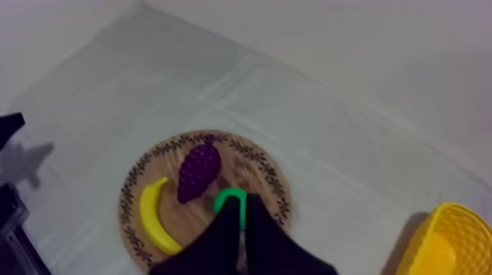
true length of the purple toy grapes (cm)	9.9
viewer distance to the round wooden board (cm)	52.2
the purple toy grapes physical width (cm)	6.2
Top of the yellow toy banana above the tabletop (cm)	3.4
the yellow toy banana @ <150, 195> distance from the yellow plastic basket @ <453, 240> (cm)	57.7
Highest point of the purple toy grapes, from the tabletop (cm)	4.9
